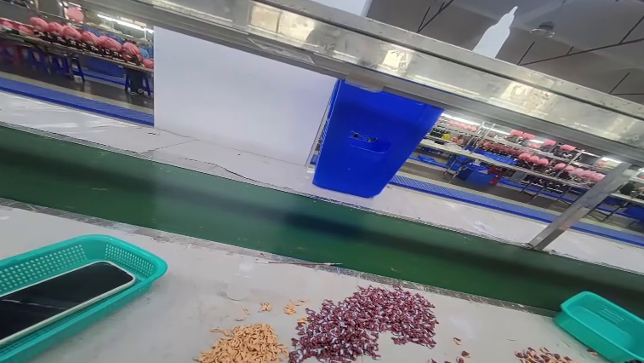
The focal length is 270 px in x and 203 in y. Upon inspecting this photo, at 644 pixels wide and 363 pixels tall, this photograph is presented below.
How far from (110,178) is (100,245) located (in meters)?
0.435

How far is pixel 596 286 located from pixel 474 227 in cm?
43.4

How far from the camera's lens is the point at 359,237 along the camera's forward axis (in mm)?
704

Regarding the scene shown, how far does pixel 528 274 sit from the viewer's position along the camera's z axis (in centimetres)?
76.8

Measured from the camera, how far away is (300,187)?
0.965 meters

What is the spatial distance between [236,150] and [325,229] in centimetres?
76.4

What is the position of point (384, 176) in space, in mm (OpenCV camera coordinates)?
(233, -19, 1019)

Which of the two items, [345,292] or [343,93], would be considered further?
[343,93]

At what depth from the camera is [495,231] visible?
104.1cm

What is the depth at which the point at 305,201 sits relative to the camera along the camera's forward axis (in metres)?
0.856

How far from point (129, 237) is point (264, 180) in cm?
50.3

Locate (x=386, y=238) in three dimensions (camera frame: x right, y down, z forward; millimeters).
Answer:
(185, 216, 746)

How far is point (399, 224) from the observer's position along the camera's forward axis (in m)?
0.869

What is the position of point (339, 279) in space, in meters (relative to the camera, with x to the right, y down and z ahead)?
(0.036, 0.252, 0.495)

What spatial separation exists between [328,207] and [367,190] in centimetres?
25.7

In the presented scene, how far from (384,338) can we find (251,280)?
24.7 cm

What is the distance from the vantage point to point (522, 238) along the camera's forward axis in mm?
1053

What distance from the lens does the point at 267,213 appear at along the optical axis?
0.708 m

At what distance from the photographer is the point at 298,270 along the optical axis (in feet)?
1.607
